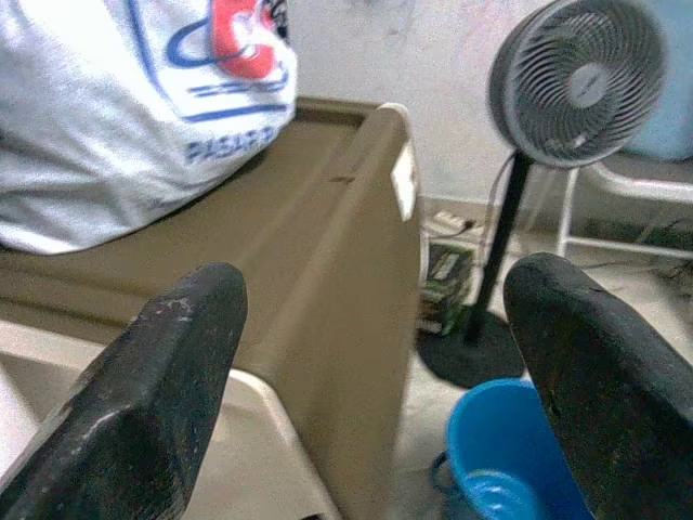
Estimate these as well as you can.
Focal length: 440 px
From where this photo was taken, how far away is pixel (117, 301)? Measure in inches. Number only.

8.3

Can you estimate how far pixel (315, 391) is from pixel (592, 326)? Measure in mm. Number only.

166

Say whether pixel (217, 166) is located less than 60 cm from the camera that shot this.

Yes

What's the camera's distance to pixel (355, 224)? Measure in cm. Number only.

29.3

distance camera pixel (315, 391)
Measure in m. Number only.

0.216

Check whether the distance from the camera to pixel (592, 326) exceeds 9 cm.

No

